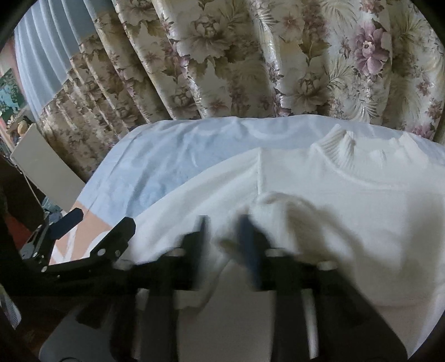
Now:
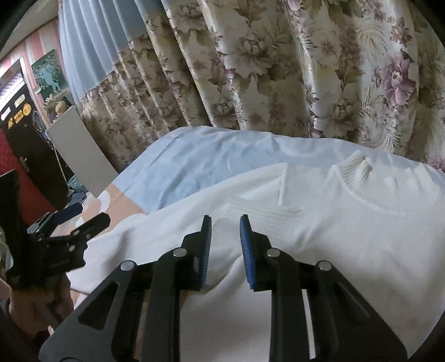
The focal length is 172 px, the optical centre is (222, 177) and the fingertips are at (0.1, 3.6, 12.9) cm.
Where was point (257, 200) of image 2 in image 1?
[234, 196]
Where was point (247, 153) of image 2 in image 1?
[212, 143]
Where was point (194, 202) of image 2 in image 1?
[163, 208]
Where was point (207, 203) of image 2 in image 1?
[176, 209]
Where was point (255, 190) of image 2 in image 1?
[228, 186]
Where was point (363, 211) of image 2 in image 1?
[353, 190]
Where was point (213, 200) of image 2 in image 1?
[182, 203]
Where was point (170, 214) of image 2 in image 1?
[140, 226]
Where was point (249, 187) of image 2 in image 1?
[221, 183]
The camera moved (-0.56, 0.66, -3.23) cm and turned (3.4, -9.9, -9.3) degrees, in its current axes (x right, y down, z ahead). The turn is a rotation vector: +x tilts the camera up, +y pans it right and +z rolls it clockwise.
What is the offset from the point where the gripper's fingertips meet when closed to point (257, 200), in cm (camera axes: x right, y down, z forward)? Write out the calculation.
Match in image 1: (234, 196)
Lens distortion: small
Without the rotation = (234, 196) rotated by (-3.4, 9.9, 9.3) degrees = (260, 211)
Parallax in y = 211 - 200 = 11 px
Pixels from centre = 211 - 177 = 34 px
Depth = (focal length · move down - pixels from centre · move ahead) / parallax = (172 · 0.66 - 34 · (-3.23)) / 11 = (113.52 - (-109.82)) / 11 = 223.34 / 11 = 20.3 cm
Right of the camera ≈ 4.3 cm
Down from the camera ≈ 2.7 cm
From the fingertips = (right, down, depth) - fingertips = (4.3, 2.7, 20.3) - (0.1, 3.6, 12.9) = (4.2, -0.9, 7.4) cm
Is that point where the fingertips would close? no
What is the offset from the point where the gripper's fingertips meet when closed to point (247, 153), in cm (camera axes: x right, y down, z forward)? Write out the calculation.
Match in image 1: (212, 143)
Lens distortion: small
Without the rotation = (212, 143) rotated by (-3.4, 9.9, 9.3) degrees = (246, 155)
Parallax in y = 155 - 153 = 2 px, too small to triangulate
Depth by eye ≈ 28.7 cm
Right of the camera = (x - centre x) · depth / focal length = (247 - 222) · 28.7 / 172 = 4.2 cm
Down from the camera = (y - centre y) · depth / focal length = (153 - 177) · 28.7 / 172 = -4.0 cm
From the fingertips = (right, down, depth) - fingertips = (4.2, -4.0, 28.7) - (0.1, 3.6, 12.9) = (4.1, -7.6, 15.8) cm
Is that point where the fingertips would close? no
